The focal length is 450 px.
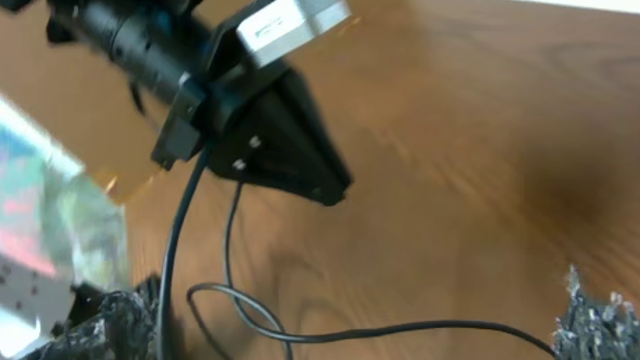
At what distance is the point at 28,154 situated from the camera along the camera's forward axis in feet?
2.991

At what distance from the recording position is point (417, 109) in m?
0.675

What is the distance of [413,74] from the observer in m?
0.747

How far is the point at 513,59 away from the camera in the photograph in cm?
63.6

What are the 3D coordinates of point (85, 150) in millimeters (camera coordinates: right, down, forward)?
(-476, -61, 941)

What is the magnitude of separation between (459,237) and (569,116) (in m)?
0.198

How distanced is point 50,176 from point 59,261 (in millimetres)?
207

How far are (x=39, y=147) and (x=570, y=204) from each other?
0.936 m

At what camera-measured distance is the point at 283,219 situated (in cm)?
65.7

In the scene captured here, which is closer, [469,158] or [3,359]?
[3,359]

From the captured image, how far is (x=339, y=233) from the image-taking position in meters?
0.574

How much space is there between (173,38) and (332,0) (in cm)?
9.7

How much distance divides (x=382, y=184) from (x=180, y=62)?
1.256 ft

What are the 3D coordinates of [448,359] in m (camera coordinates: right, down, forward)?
(0.112, 0.156, 0.390)

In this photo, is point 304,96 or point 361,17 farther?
point 361,17

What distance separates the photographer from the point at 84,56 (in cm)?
86.8

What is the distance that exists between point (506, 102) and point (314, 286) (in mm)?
341

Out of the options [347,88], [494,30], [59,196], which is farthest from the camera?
[59,196]

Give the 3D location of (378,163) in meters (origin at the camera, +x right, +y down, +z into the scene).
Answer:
(0.083, -0.023, 0.631)

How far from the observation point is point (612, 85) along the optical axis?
1.656ft

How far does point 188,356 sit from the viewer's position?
56.5 centimetres

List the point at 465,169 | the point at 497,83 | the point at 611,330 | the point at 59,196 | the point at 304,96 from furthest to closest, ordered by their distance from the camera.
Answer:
the point at 59,196 → the point at 497,83 → the point at 465,169 → the point at 304,96 → the point at 611,330

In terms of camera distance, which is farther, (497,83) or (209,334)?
(497,83)
